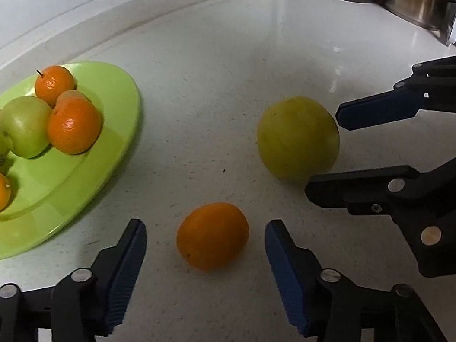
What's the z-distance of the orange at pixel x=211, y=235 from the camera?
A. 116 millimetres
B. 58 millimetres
A

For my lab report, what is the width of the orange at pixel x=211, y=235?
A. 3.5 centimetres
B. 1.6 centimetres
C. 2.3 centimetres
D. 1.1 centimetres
A

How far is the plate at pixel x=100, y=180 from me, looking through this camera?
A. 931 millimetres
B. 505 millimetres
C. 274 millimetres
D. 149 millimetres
D

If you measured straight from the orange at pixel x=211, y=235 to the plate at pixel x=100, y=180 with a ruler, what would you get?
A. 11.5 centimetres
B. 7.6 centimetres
B

